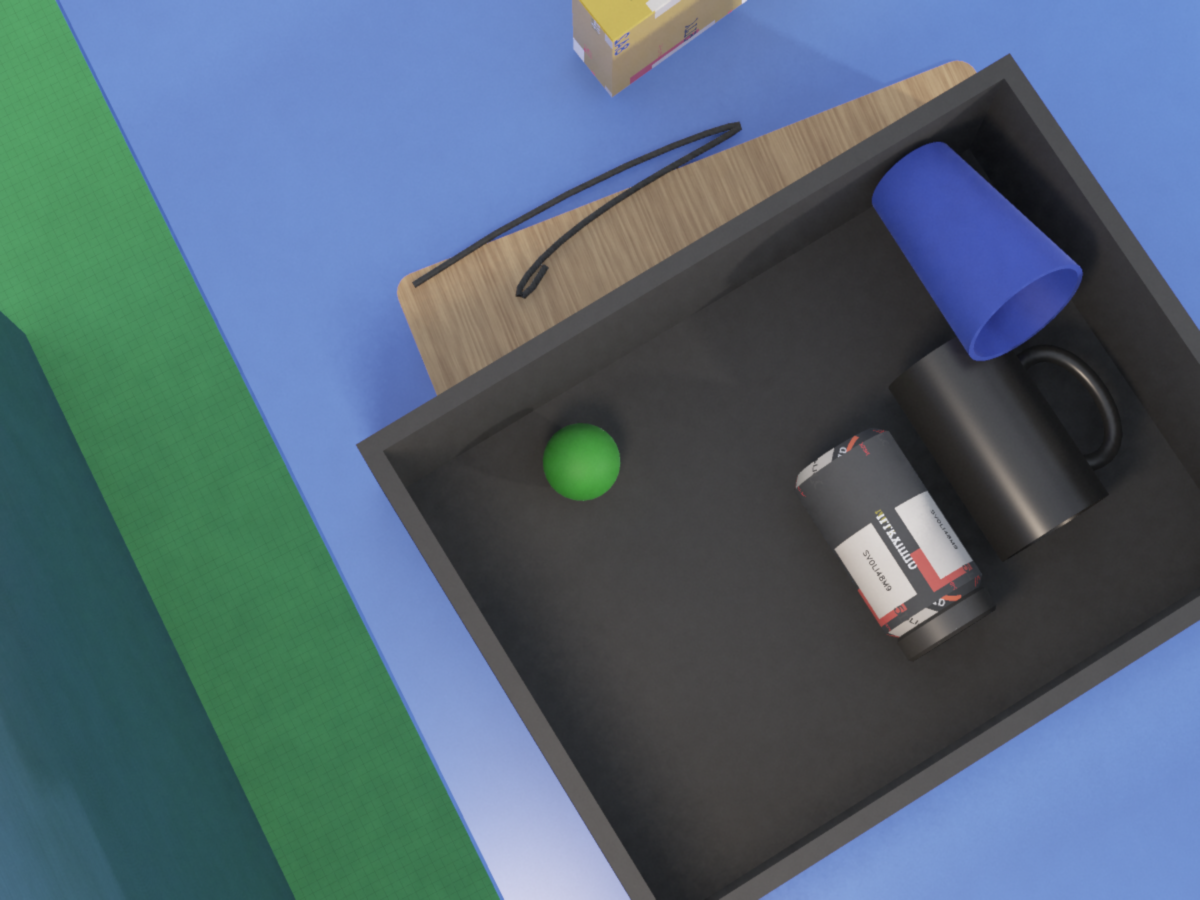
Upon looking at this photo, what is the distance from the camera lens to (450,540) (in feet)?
4.126

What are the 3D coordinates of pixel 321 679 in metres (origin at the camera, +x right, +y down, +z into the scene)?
(-0.259, 0.213, 2.096)

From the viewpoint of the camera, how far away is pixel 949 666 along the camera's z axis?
1.244 metres

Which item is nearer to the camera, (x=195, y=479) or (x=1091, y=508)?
(x=1091, y=508)

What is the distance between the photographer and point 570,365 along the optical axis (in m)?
1.218

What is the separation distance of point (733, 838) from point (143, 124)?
53.0 centimetres

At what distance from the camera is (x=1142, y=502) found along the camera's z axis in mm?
1261

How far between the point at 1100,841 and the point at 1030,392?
9.80 inches

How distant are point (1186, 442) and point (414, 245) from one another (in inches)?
17.60

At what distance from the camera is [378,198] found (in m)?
1.299

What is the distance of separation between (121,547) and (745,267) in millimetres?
1002

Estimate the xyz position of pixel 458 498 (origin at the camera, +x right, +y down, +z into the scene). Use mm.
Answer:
(-79, 27, 1262)

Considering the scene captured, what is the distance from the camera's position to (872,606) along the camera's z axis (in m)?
1.213

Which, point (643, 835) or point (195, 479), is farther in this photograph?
point (195, 479)

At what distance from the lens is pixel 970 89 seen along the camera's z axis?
1.183 metres

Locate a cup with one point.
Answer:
(974, 251)

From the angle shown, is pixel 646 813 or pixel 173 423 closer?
pixel 646 813

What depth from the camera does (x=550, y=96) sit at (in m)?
1.310
